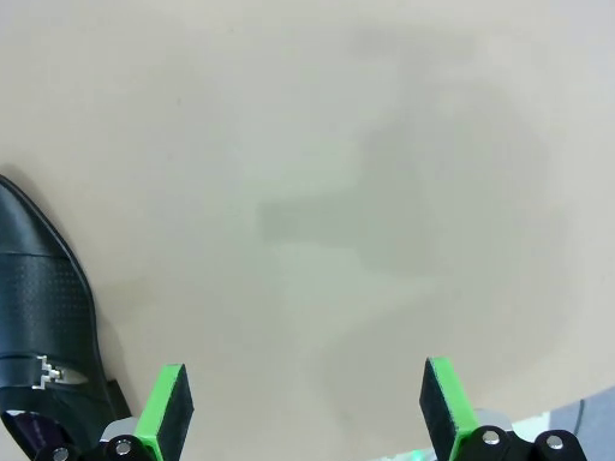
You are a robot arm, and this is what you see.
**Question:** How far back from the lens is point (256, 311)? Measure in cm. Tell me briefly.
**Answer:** Roughly 32.1 cm from the viewpoint.

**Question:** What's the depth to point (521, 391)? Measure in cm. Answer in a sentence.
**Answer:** It's roughly 34.3 cm from the lens.

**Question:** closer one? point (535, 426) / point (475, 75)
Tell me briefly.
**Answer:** Point (475, 75), I think.

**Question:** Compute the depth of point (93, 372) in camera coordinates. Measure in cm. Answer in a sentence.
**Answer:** The camera is 29.5 cm from point (93, 372).

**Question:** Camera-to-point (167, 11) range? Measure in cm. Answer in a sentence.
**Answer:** It's roughly 26.2 cm from the lens.

